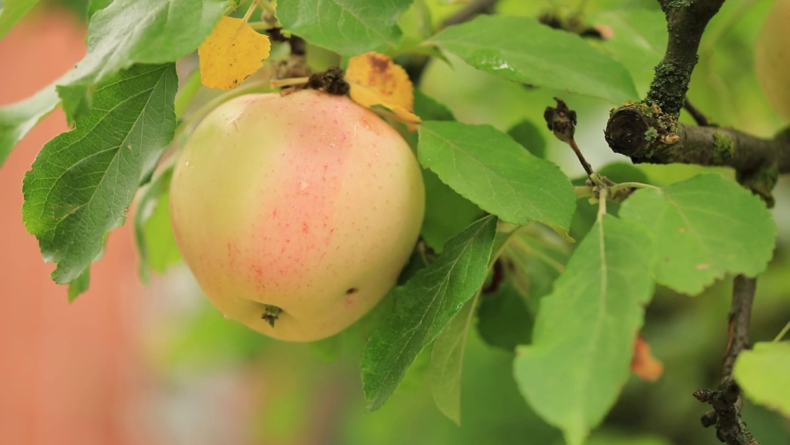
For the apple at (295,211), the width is 8 centimetres.
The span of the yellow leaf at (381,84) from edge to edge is 2 centimetres.
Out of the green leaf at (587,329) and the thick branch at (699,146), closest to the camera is the green leaf.
